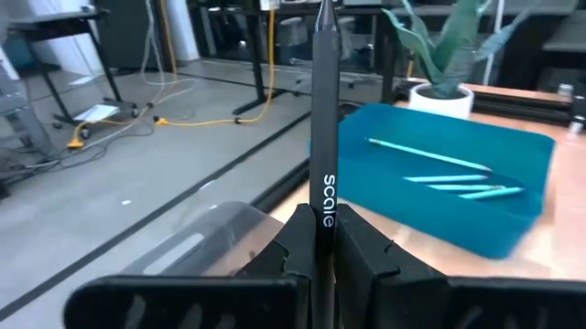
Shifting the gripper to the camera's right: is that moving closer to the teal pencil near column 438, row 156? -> yes
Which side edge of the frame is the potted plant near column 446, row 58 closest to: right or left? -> right
